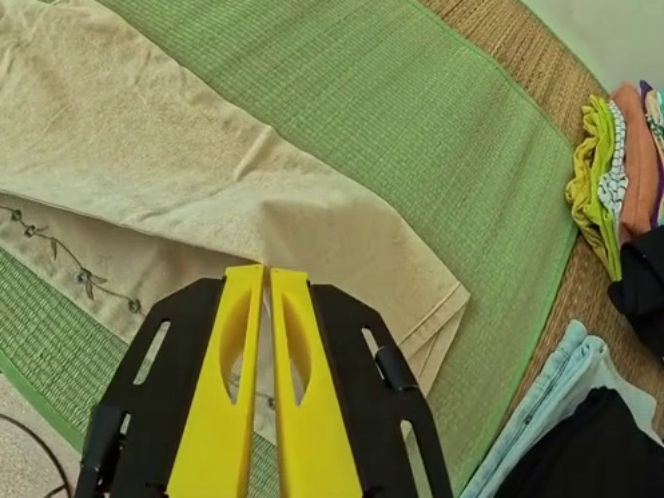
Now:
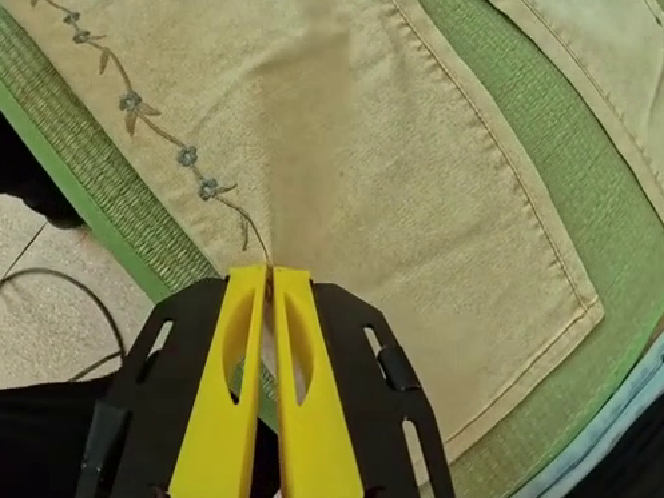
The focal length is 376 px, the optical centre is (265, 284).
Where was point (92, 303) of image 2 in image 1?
[34, 442]
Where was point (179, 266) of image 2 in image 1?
hidden
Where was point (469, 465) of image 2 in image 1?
out of view
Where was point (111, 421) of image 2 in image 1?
on the gripper
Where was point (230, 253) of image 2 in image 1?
hidden
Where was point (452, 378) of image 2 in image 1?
hidden
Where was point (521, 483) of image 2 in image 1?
out of view
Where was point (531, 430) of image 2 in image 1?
out of view
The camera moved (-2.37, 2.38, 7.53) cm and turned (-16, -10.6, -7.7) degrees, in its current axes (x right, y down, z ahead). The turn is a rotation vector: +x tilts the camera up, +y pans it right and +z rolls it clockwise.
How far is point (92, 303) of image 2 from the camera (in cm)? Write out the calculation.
Match in image 1: (34, 442)
Lens distortion: too large to triangulate
Depth ~ 68.0 cm
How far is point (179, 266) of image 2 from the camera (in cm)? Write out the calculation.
Match in image 1: hidden, so can't triangulate
Depth ~ 17.8 cm
